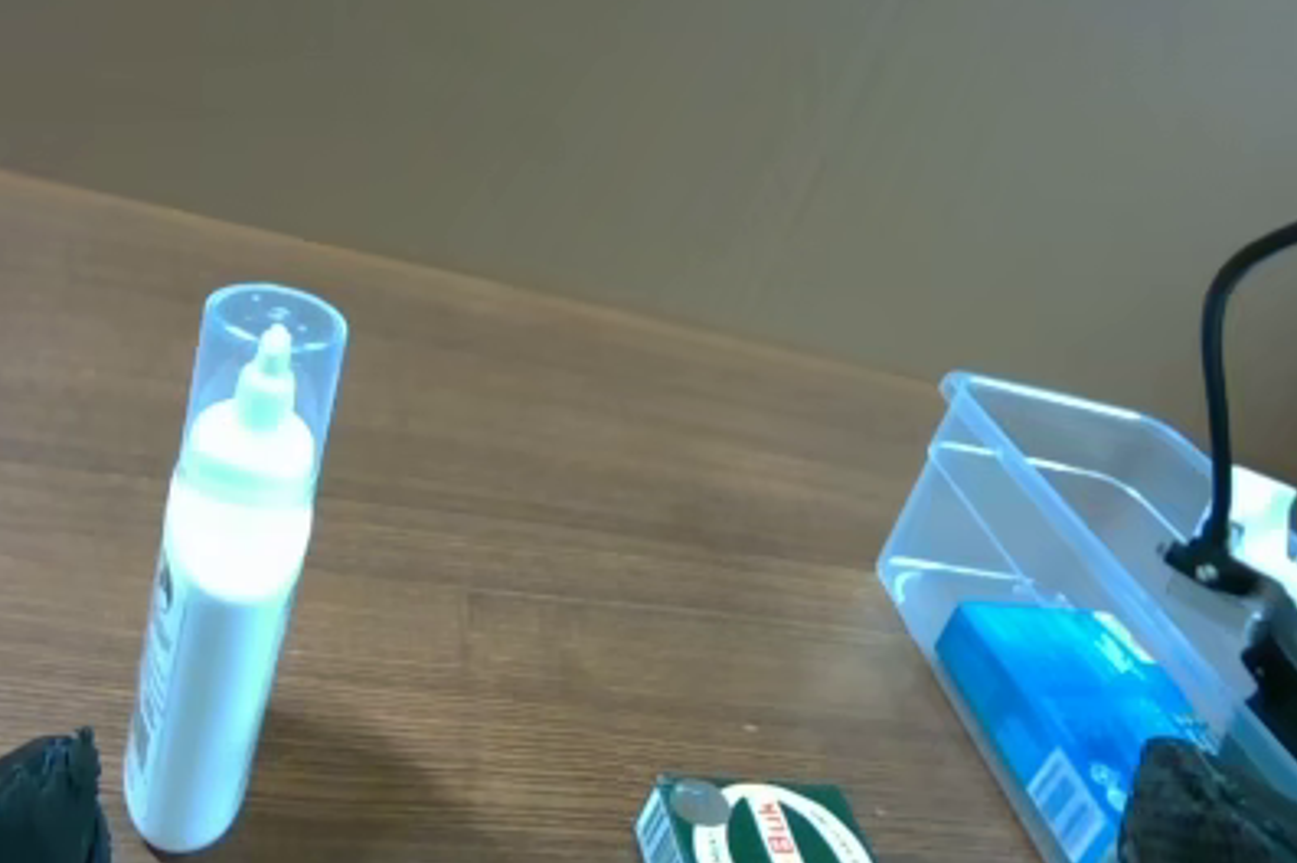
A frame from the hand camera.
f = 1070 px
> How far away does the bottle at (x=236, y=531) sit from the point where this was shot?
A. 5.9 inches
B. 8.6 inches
B
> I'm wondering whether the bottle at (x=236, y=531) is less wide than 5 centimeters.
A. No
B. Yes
B
